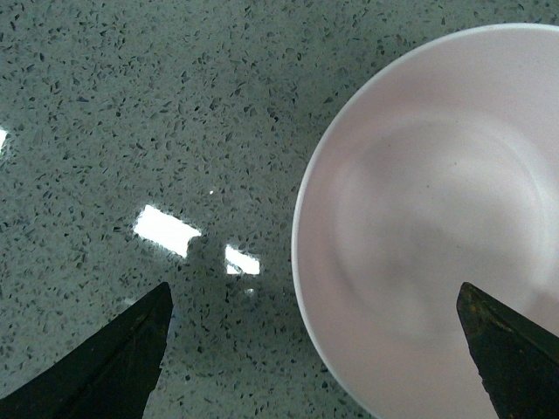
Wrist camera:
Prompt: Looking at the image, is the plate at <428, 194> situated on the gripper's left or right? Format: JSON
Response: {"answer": "right"}

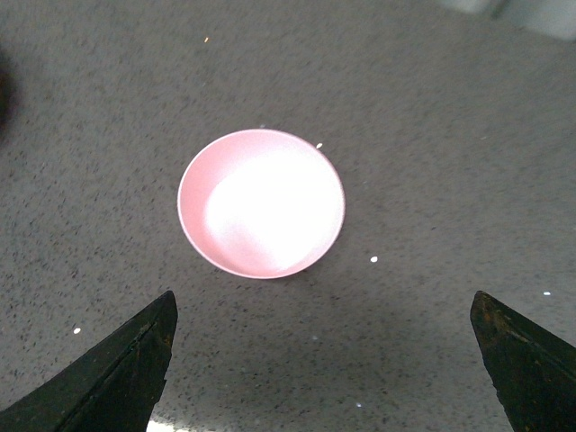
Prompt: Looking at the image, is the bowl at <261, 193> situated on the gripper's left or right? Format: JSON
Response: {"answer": "left"}

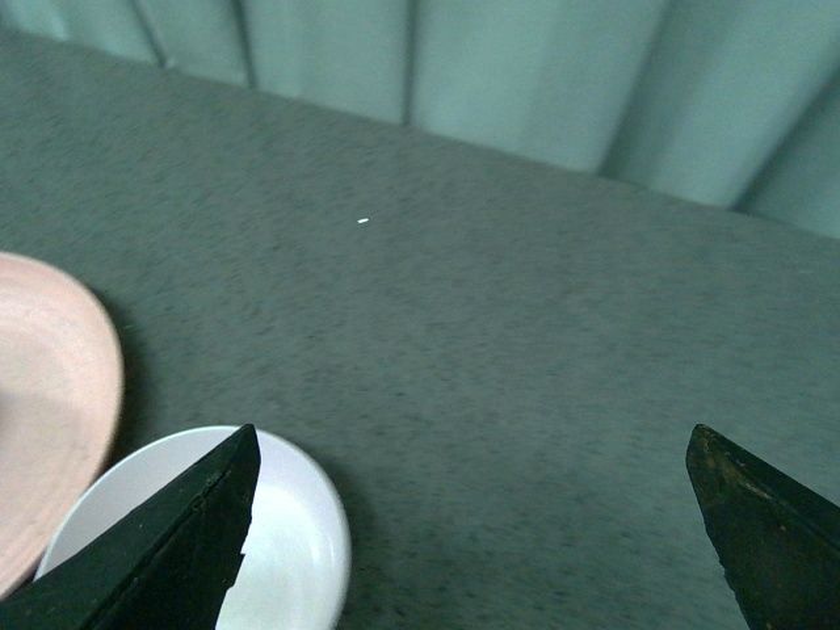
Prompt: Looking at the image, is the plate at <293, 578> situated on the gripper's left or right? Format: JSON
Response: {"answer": "left"}

